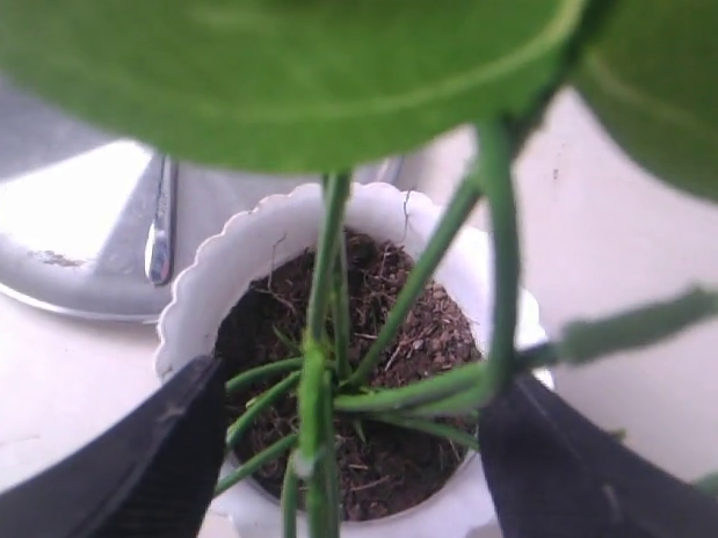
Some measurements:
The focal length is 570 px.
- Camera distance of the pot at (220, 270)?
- approx. 17.8 cm
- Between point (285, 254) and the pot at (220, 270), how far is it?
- approx. 2.3 cm
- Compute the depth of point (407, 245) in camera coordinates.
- approx. 19.9 cm
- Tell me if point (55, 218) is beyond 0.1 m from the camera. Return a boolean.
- true
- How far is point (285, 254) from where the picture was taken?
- approx. 19.1 cm
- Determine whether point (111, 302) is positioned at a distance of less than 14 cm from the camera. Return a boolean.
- false
